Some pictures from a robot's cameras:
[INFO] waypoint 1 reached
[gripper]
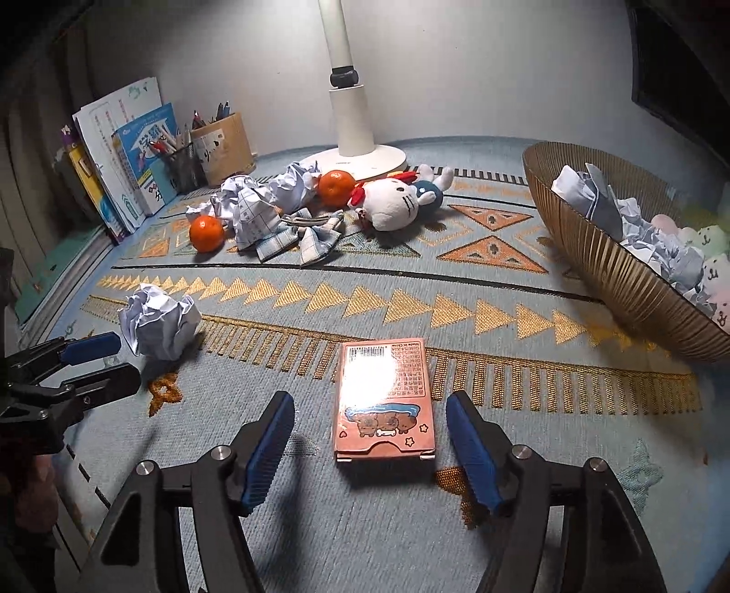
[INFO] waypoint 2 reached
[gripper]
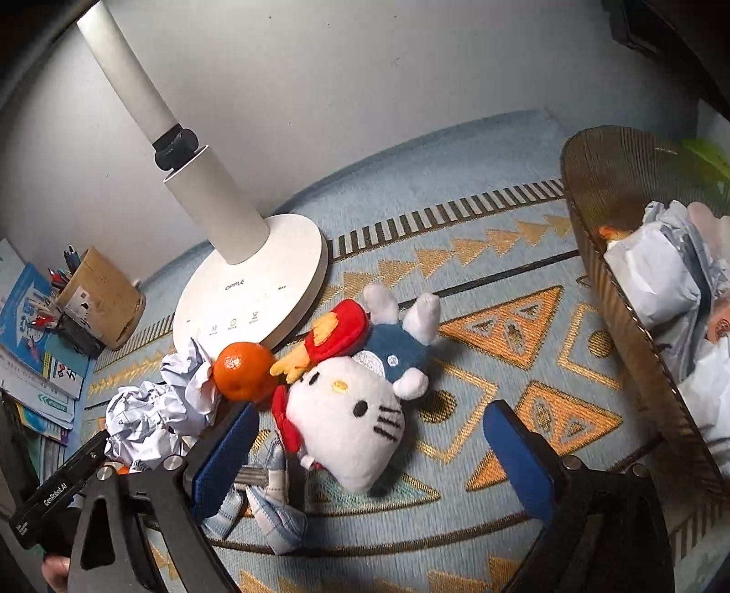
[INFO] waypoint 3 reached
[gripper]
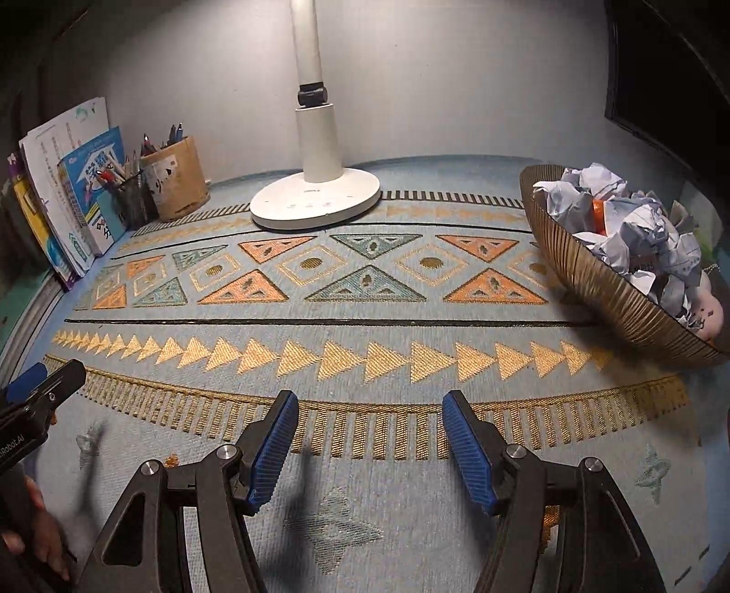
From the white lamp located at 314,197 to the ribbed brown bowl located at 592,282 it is 279 millimetres.
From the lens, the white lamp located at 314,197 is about 290 millimetres away.
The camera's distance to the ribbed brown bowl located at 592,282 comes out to 125 millimetres.
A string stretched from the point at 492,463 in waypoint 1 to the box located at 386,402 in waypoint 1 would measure 54 millimetres.
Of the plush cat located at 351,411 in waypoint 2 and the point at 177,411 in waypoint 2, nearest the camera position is the plush cat located at 351,411 in waypoint 2.
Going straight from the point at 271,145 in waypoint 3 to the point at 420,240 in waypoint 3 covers 297 millimetres.
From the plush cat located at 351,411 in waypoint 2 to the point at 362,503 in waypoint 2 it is 55 millimetres.
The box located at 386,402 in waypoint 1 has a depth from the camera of 115 millimetres.
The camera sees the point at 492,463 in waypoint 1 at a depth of 70 millimetres.
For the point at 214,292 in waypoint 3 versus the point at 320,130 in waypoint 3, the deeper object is the point at 320,130 in waypoint 3.
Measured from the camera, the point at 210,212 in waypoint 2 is 181 millimetres away.
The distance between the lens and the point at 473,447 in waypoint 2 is 116 millimetres.
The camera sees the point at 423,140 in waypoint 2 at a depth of 232 millimetres.
